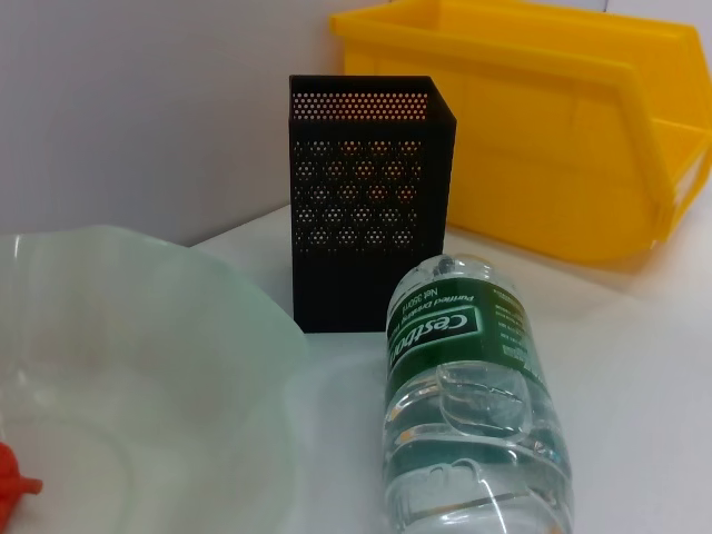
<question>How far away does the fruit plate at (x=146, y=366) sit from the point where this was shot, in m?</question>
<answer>Approximately 0.296 meters.</answer>
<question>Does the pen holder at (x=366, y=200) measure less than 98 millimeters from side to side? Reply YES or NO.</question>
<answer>YES</answer>
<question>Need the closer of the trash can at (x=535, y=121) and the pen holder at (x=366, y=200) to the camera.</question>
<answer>The pen holder is closer to the camera.</answer>
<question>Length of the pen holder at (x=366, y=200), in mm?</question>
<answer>Estimated 129 millimeters.</answer>
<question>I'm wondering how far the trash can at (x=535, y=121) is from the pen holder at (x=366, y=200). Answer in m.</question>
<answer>Roughly 0.126 meters.</answer>
